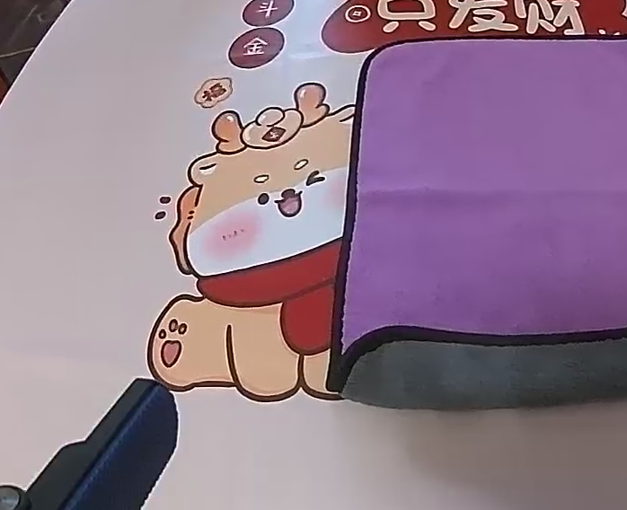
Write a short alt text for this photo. A two-toned cloth lies over part of a cartoon dog printed on a pale surface.
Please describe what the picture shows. A purple cloth with a grey underside and dark edging lies on a pale surface printed with a winking cartoon dog in a red scarf and some Chinese characters, with a dark gripper part at the lower left.
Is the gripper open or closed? Can't tell; only one finger shows
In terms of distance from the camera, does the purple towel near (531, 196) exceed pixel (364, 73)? no
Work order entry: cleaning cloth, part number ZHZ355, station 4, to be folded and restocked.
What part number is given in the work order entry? The part number given is ZHZ355.
